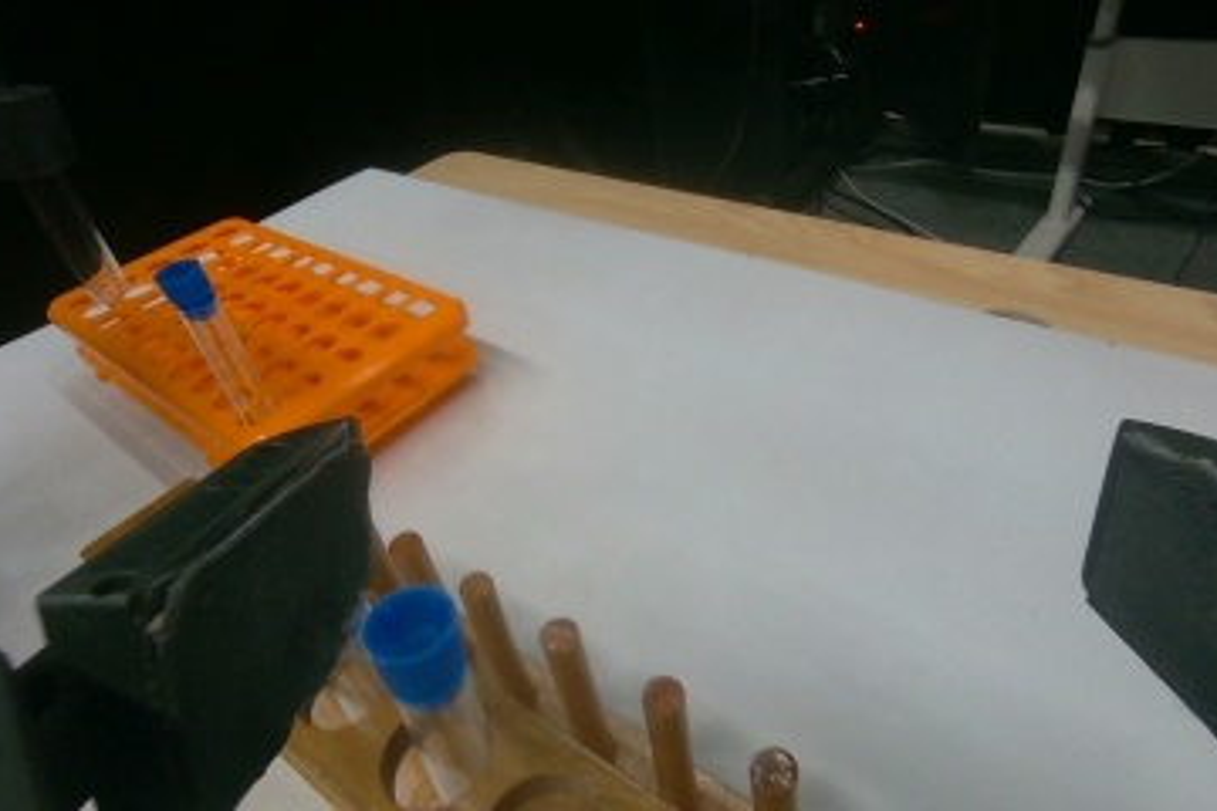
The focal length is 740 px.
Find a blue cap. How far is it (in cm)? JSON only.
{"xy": [410, 633], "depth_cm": 12.7}
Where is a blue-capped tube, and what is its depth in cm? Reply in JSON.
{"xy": [180, 278], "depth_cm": 26.3}
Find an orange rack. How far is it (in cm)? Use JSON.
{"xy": [356, 342], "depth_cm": 34.8}
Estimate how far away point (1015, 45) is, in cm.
189.0
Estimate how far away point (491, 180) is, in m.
0.650
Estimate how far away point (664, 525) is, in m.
0.301
